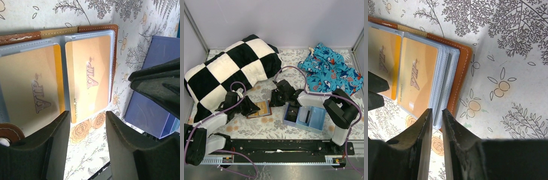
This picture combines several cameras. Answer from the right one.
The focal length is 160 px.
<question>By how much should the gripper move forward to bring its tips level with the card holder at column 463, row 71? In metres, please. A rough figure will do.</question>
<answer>0.03m</answer>
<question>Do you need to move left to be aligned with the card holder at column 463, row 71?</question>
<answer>No</answer>
